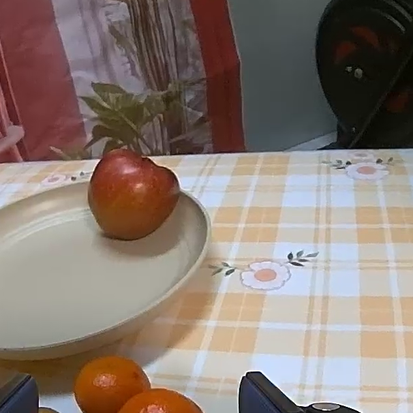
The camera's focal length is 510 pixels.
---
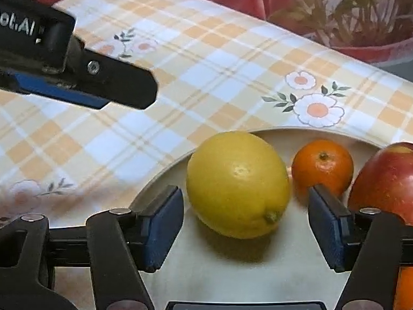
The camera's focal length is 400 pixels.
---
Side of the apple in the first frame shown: left.
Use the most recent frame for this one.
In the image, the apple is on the right.
